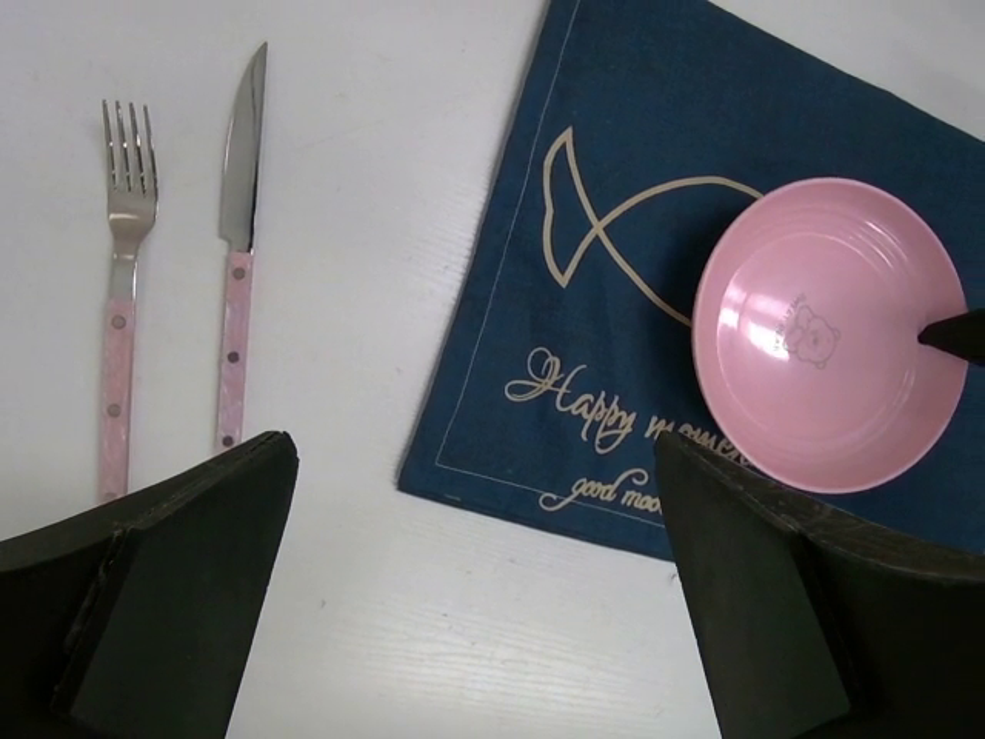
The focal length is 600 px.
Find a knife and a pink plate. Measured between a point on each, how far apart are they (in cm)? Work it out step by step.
Knife: pixel (240, 170), depth ≈ 33.0 cm
Pink plate: pixel (825, 280), depth ≈ 41.8 cm
Difference across the image ≈ 37.4 cm
Depth difference = 41.8 - 33.0 = 8.8 cm
Straight-line distance = sqrt(difference across the image^2 + depth difference^2) = sqrt(37.4^2 + 8.8^2) = 38.4 cm
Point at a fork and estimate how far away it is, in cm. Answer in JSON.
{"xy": [131, 168], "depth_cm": 31.6}
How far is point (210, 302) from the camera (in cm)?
32.7
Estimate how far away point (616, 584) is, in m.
0.383
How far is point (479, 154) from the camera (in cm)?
36.4
